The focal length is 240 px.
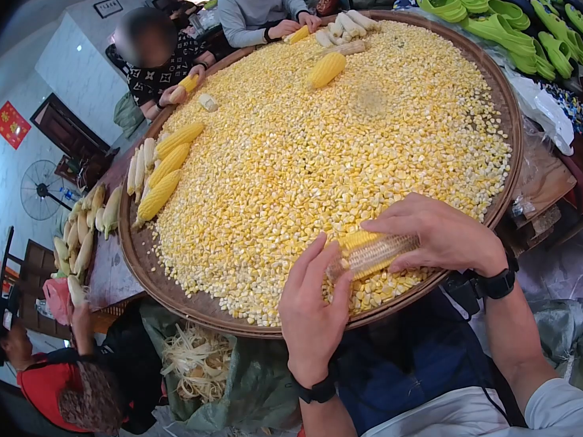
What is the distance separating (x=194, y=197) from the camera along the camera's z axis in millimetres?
580

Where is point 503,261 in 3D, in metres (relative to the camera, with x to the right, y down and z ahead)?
(0.241, 0.052, 0.200)

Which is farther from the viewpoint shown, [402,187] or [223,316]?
[223,316]

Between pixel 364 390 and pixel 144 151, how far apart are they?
0.991 meters

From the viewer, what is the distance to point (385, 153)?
0.412 meters

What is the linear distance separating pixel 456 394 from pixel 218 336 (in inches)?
27.16

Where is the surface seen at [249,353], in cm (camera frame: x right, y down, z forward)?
(-12.7, 37.2, 59.6)

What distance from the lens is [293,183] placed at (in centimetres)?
48.1

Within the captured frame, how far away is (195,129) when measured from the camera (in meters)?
0.697

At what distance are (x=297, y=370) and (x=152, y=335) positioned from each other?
2.304 ft

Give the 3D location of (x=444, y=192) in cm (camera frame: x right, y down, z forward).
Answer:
(25.2, -4.4, 34.5)

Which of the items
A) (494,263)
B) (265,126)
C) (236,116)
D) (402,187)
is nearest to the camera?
(494,263)

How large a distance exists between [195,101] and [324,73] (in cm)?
56.5

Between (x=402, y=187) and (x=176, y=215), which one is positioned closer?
(x=402, y=187)

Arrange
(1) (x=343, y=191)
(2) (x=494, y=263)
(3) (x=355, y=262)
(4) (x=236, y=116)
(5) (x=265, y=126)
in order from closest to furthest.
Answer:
(2) (x=494, y=263) < (3) (x=355, y=262) < (1) (x=343, y=191) < (5) (x=265, y=126) < (4) (x=236, y=116)

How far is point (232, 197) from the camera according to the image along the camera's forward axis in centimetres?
53.2

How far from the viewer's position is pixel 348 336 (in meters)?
0.564

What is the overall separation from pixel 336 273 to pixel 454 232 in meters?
0.167

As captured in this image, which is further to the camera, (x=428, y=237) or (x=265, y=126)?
(x=265, y=126)

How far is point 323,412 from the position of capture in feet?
0.835

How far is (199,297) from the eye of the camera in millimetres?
480

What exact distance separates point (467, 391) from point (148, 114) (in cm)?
150.7

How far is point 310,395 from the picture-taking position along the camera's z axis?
0.812ft
